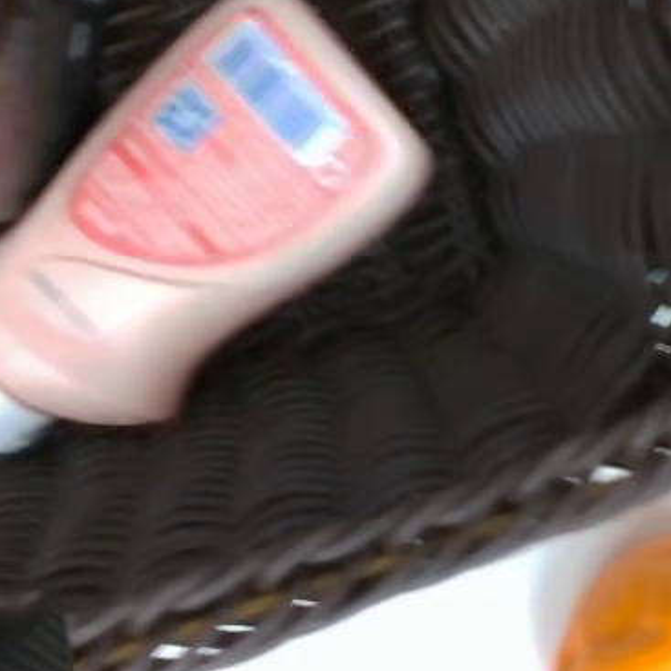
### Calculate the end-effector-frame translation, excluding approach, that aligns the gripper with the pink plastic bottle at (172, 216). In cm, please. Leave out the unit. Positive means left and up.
(4.9, 1.8)

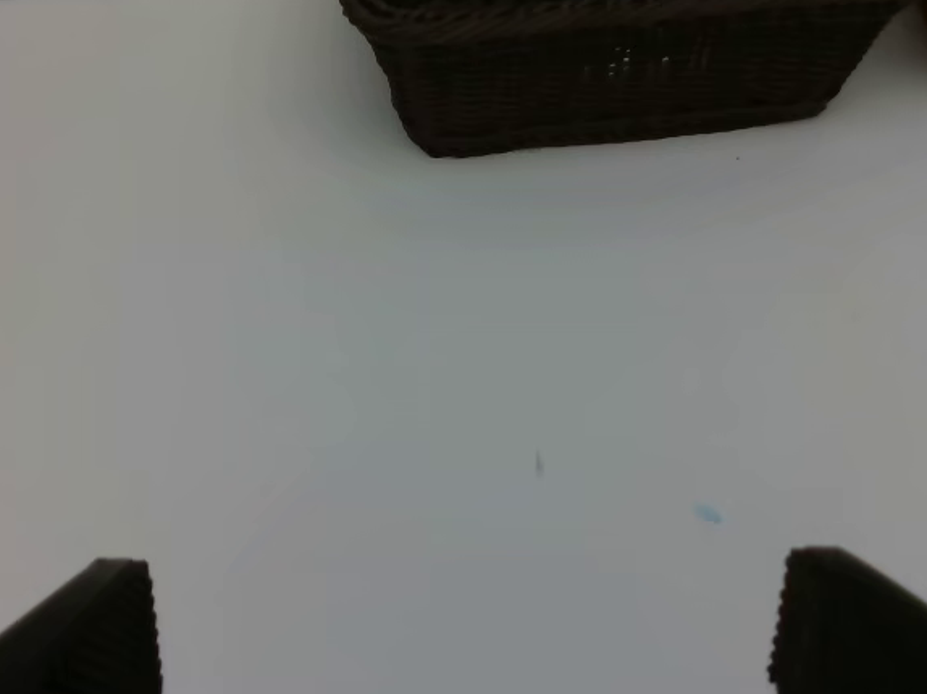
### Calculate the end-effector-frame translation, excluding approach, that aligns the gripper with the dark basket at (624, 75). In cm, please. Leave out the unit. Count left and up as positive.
(-9.2, 0.8)

